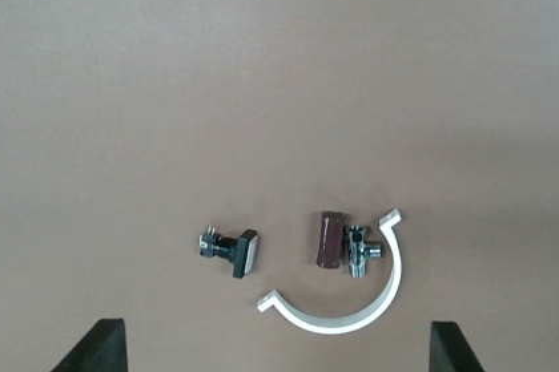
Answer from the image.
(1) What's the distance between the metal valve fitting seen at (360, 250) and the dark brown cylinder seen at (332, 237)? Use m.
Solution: 0.038 meters
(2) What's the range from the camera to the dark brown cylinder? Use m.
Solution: 0.582 meters
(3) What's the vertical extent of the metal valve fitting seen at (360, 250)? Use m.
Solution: 0.018 meters
